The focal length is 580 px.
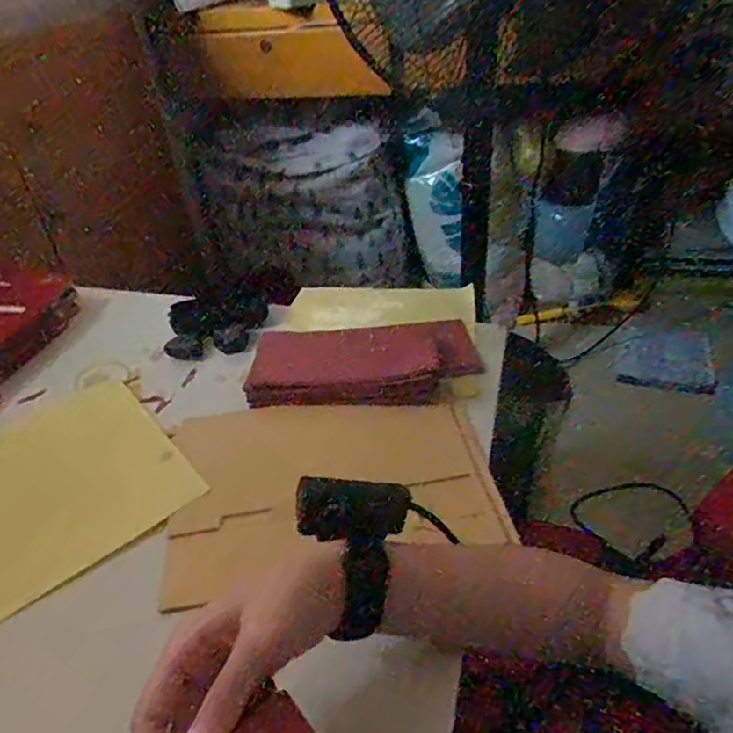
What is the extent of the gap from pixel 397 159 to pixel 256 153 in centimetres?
32.9

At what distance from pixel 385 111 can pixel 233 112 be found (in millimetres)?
375

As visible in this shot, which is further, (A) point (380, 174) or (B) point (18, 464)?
(A) point (380, 174)

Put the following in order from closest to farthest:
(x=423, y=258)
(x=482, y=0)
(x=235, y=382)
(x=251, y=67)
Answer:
(x=235, y=382) → (x=482, y=0) → (x=251, y=67) → (x=423, y=258)

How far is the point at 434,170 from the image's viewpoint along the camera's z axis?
130.3 cm

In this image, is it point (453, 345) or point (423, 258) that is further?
point (423, 258)

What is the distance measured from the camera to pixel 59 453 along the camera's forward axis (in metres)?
0.52

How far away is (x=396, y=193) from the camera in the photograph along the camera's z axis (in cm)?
130.8

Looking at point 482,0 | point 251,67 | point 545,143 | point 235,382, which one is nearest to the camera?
point 235,382

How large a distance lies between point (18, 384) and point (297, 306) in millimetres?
309

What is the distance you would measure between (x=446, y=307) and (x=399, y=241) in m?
0.77

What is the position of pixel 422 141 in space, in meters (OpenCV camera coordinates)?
(0.120, -0.482, 1.244)

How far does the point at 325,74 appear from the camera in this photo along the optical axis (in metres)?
1.14

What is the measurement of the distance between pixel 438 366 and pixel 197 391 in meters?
0.24

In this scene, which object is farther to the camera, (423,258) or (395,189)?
(423,258)

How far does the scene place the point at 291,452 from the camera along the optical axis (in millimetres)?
508

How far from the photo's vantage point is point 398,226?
4.562 feet

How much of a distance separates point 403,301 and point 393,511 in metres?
0.37

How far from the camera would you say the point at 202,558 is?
42.2 centimetres

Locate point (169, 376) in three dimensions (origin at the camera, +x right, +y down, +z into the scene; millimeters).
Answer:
(-204, 10, 599)

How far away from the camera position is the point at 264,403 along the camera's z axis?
1.809 feet

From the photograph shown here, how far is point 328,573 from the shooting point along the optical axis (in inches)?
13.98

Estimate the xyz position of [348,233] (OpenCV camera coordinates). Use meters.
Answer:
(-0.044, -0.325, 1.412)
